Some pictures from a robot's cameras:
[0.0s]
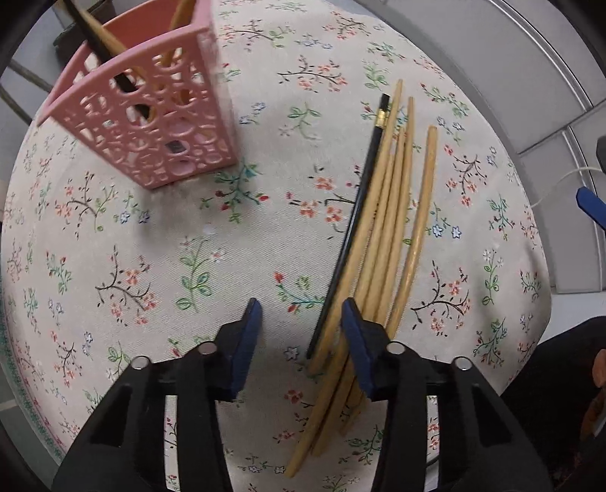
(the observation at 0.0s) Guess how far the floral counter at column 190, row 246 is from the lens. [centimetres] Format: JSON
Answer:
{"value_cm": 12.9}
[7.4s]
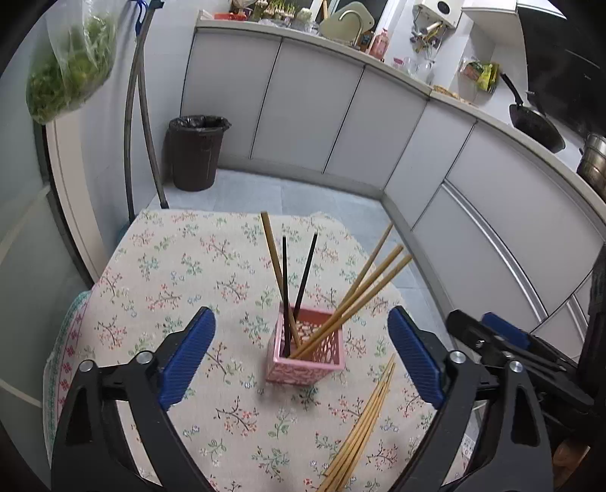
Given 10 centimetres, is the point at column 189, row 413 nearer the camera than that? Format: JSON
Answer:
{"value": false}
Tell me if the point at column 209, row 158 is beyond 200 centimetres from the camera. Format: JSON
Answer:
{"value": false}
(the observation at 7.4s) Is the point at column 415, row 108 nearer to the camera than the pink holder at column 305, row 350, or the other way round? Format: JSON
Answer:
{"value": "pink holder at column 305, row 350"}
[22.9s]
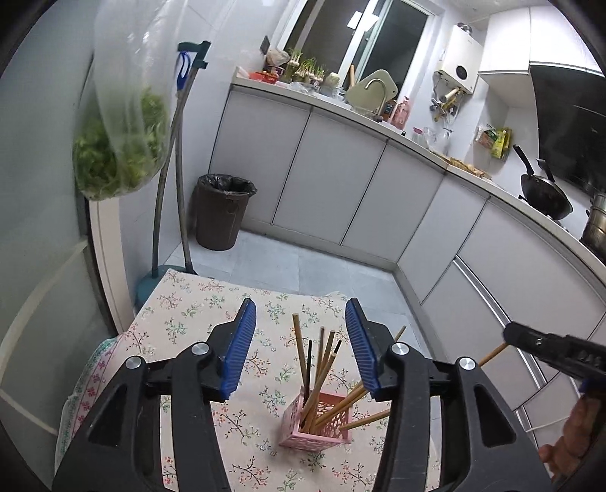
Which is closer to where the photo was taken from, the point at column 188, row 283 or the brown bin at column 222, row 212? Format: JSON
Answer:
{"value": "point at column 188, row 283"}
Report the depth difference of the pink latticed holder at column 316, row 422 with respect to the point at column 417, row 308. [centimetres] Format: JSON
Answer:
{"value_cm": -84.4}
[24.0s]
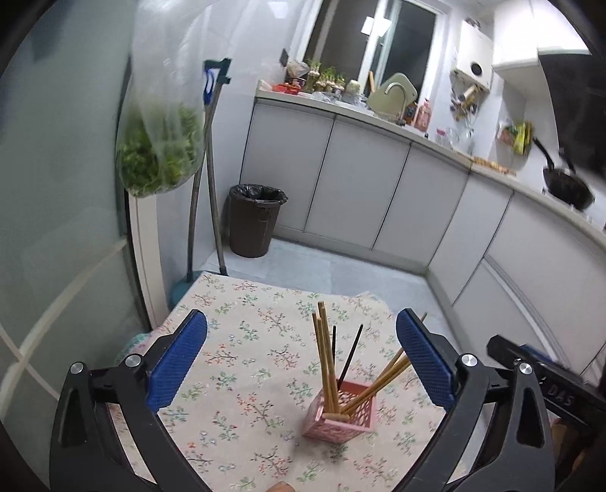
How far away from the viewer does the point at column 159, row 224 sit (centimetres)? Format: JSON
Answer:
{"value_cm": 56.0}
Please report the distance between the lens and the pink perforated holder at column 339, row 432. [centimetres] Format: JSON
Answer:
{"value_cm": 24.1}
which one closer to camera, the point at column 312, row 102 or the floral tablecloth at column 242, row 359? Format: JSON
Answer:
{"value": "floral tablecloth at column 242, row 359"}
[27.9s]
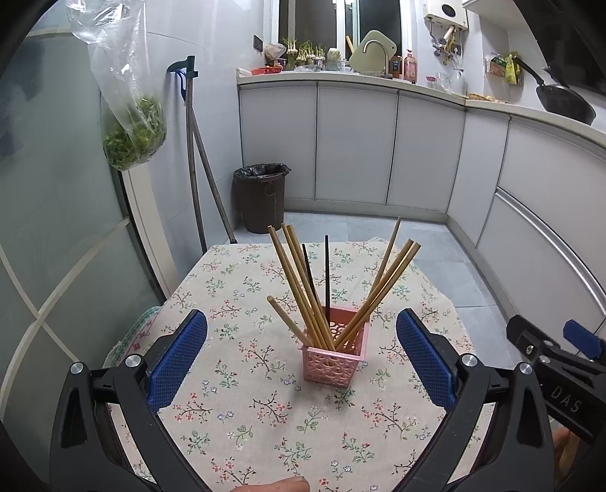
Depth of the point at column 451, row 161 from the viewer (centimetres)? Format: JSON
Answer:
{"value_cm": 105.3}
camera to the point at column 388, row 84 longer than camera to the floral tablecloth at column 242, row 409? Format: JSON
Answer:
{"value": true}
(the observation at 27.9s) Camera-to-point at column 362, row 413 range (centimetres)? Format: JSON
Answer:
{"value_cm": 25.6}
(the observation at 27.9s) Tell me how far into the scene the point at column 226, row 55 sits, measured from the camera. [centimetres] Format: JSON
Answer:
{"value_cm": 76.6}
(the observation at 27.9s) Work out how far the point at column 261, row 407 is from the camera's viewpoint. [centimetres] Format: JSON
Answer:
{"value_cm": 26.7}
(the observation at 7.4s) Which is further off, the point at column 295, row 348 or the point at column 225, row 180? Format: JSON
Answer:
{"value": "point at column 225, row 180"}
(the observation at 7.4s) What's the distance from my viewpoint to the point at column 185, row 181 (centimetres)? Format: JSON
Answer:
{"value_cm": 91.7}
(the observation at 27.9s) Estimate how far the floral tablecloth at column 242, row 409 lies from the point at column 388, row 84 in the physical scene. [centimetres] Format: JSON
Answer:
{"value_cm": 129.9}
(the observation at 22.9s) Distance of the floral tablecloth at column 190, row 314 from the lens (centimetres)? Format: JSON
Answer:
{"value_cm": 41.1}
